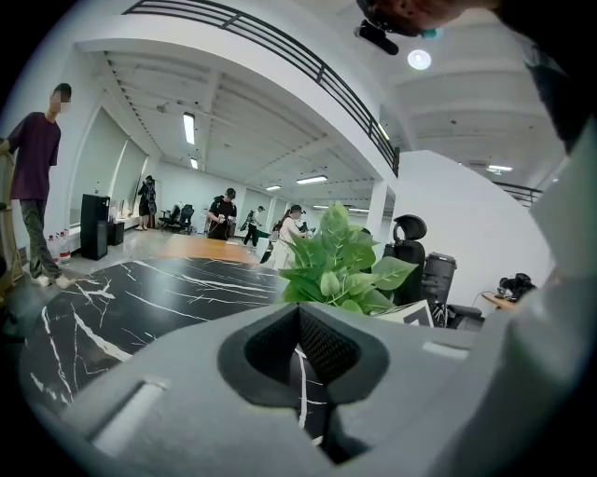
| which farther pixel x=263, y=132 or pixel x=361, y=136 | pixel x=263, y=132 |
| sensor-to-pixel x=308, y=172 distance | 4.0 metres |
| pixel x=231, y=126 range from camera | 2.2 metres |
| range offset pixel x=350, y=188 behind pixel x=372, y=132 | 1.8 metres |
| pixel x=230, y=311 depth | 0.3 metres |
